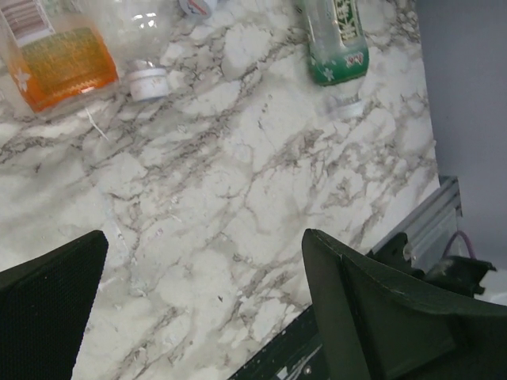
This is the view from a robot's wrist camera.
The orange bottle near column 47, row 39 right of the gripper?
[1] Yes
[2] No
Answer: 2
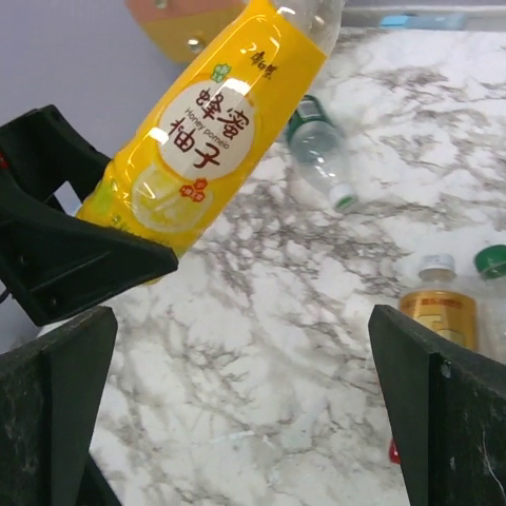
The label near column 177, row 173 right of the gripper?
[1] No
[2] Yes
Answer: 1
